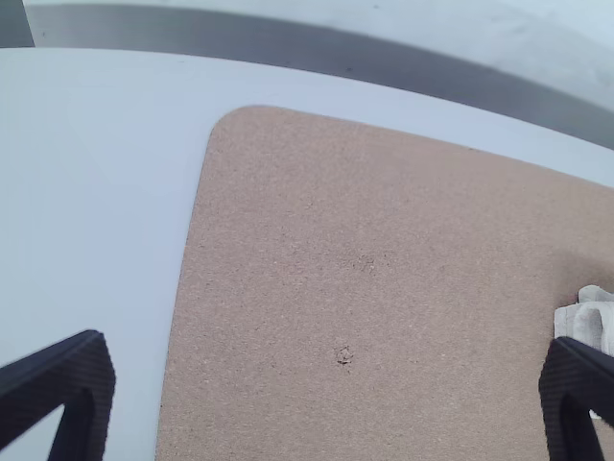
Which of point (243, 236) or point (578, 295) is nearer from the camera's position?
point (243, 236)

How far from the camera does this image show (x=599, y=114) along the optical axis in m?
0.829

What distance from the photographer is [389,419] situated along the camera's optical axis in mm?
349

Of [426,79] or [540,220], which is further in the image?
[426,79]

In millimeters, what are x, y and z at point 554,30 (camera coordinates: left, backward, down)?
(-328, -655, -308)

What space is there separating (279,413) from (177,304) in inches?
3.99

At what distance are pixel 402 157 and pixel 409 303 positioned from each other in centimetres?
12.0

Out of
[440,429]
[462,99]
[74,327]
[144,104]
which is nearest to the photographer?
[74,327]

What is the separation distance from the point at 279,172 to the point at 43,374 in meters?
0.336

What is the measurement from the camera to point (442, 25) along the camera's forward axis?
68.9 centimetres

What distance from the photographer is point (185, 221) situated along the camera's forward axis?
372 millimetres

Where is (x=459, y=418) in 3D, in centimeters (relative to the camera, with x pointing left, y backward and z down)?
(-9.4, -35.8, 13.0)

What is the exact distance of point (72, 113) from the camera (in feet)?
1.248

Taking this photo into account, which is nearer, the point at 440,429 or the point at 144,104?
the point at 440,429

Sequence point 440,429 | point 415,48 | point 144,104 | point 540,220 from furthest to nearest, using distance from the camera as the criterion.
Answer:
point 415,48 → point 540,220 → point 144,104 → point 440,429

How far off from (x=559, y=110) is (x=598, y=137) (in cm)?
13.1

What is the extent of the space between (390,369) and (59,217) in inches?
10.62

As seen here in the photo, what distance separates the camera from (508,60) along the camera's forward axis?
74.0 centimetres

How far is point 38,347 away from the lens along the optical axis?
0.316m

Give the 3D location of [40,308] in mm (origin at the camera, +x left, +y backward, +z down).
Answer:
(209, -325, 49)

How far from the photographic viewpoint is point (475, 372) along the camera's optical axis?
37.3 cm

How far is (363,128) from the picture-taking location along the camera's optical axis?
0.426 m

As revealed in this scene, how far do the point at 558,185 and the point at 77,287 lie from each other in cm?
41.9
